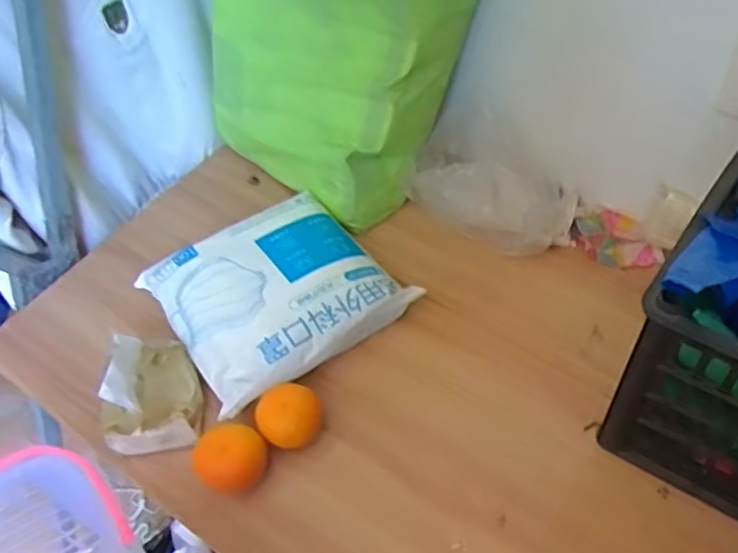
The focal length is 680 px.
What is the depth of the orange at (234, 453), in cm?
69.3
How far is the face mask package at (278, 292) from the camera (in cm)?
79.8
